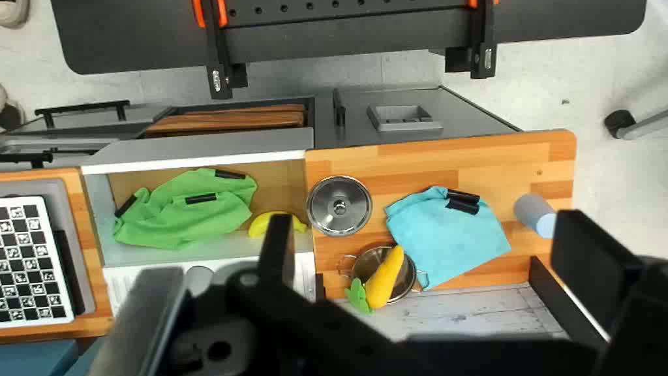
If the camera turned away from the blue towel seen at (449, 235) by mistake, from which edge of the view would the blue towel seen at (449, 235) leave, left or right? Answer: right
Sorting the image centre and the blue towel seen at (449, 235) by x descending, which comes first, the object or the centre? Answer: the object
